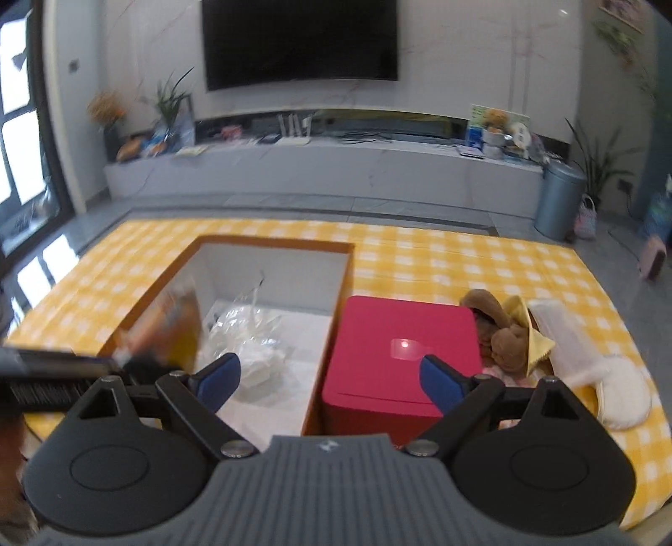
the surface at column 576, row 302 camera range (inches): 16.3
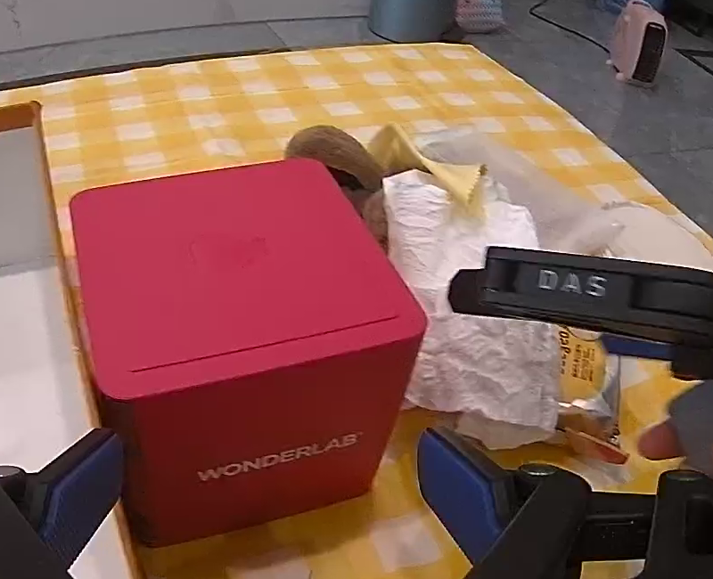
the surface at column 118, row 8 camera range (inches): 59.0
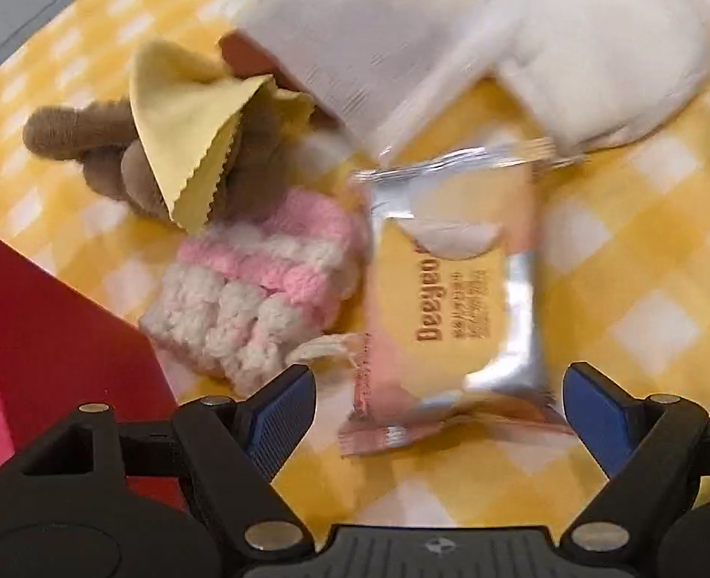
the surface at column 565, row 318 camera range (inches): 8.0
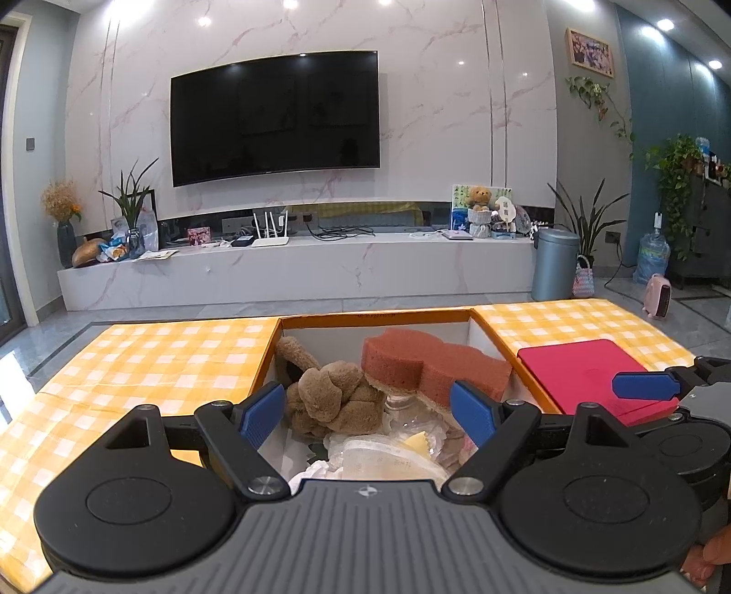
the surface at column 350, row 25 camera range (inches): 55.8
